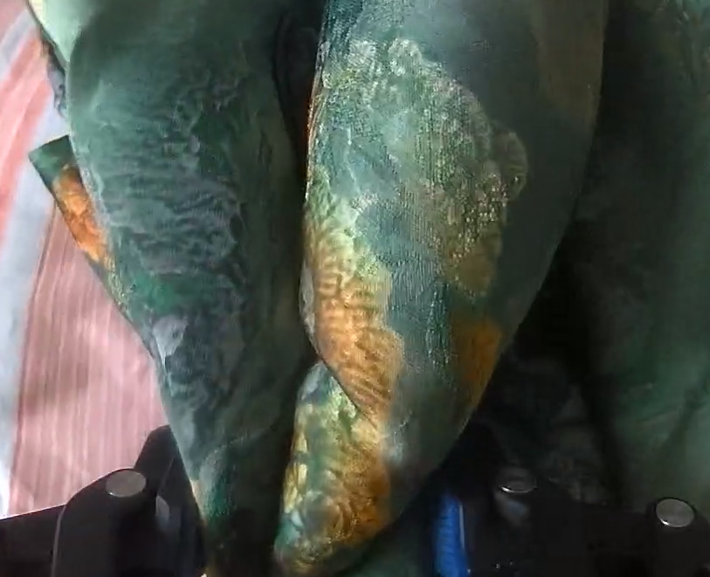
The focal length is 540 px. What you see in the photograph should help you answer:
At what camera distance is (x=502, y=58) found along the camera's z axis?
6.5 centimetres

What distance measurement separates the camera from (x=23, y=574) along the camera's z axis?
64mm

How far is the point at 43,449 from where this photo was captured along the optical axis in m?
0.210

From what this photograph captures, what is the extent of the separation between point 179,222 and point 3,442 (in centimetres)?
20.9

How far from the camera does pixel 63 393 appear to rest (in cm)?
22.4

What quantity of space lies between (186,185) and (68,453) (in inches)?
7.56

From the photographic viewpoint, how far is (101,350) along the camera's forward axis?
0.242m

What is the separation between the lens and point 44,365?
0.745ft

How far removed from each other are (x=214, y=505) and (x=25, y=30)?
0.513 m

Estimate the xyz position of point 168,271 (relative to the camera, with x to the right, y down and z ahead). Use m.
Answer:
(-0.028, -0.002, 0.078)

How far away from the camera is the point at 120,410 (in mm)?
226

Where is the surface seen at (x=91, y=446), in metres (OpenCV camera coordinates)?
(-0.116, 0.073, 0.215)

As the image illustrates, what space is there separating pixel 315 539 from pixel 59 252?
254 millimetres

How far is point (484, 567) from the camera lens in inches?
2.73

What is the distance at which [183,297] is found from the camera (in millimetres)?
79

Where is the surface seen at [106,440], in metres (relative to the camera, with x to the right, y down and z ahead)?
(-0.110, 0.070, 0.217)

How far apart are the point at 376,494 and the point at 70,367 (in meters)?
0.209
